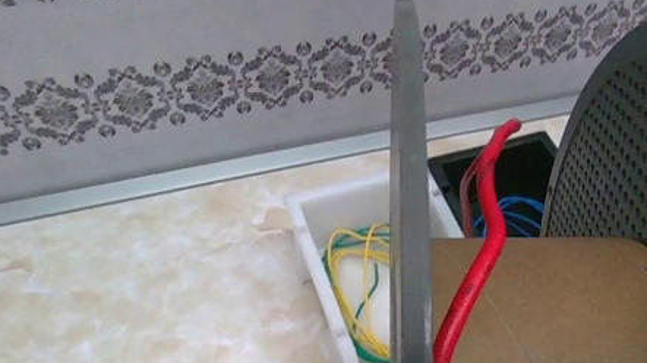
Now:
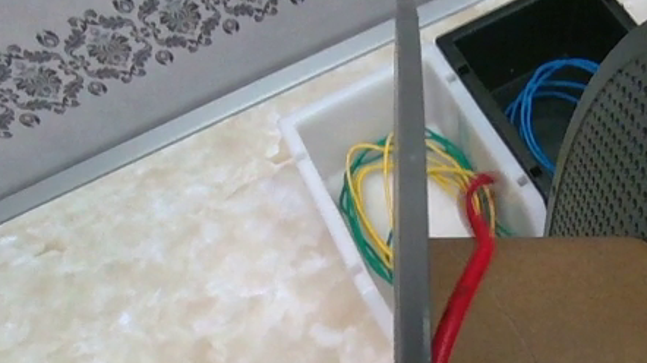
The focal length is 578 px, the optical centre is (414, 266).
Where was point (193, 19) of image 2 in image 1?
[215, 94]
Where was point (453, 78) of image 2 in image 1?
[437, 193]
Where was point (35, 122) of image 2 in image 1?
[36, 146]
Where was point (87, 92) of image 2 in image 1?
[96, 132]
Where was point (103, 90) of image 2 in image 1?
[111, 133]
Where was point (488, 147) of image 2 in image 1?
hidden
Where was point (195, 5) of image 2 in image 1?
[221, 83]
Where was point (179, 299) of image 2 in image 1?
[146, 336]
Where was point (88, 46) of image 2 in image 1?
[116, 94]
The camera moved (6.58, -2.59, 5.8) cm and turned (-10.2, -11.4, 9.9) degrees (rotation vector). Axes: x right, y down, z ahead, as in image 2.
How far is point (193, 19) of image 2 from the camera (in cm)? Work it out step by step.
Same point in image 1: (215, 94)
Lens distortion: small
Corrected for the turn = (215, 94) rotated by (10.2, 11.4, -9.9) degrees = (293, 16)
Parallax in x = 293 - 193 = 100 px
Pixels from centre = 293 - 414 = -121 px
Depth = (focal length * move right - pixels from centre * move ahead) / parallax = (578 * 6.58 - (-121) * 5.8) / 100 = (3803.24 - (-701.8)) / 100 = 4505.04 / 100 = 45.1 cm
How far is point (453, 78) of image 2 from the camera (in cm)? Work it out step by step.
Same point in image 1: (437, 193)
Lens distortion: small
Corrected for the turn = (437, 193) rotated by (10.2, 11.4, -9.9) degrees = (534, 68)
Parallax in x = 534 - 453 = 81 px
Pixels from centre = 534 - 414 = 120 px
Depth = (focal length * move right - pixels from centre * move ahead) / parallax = (578 * 6.58 - 120 * 5.8) / 81 = (3803.24 - 696) / 81 = 3107.24 / 81 = 38.4 cm
